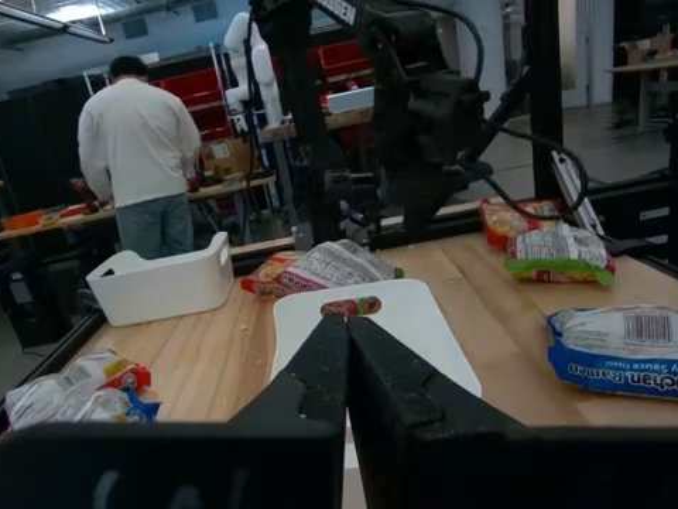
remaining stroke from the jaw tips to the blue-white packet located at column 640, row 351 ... 20 cm
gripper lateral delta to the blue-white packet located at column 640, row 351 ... 23 cm right
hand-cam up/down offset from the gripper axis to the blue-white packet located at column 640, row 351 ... 12 cm down
